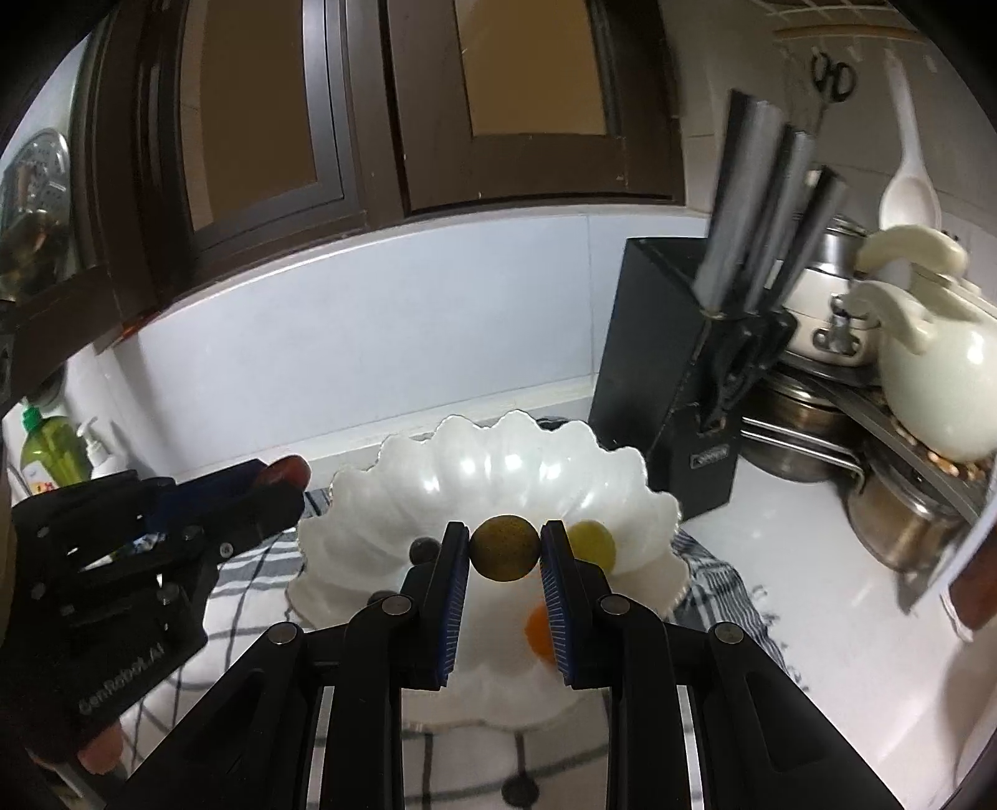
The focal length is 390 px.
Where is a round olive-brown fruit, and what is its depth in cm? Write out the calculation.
Position in the image: (505, 547)
Edge pixels: (504, 515), (504, 582)
Size in the image = 582 - 515 = 67 px
True size ≈ 2.1 cm
Depth = focal length * true size / size in the image = 390 * 2.1 / 67 = 12.2 cm
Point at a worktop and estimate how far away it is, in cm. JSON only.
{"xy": [778, 530], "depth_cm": 28.6}
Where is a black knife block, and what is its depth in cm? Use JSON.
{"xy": [660, 387], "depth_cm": 26.3}
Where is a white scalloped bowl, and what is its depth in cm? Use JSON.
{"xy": [498, 461], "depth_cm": 36.3}
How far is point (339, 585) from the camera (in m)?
0.259
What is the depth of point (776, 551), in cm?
26.8
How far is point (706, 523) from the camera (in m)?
0.311
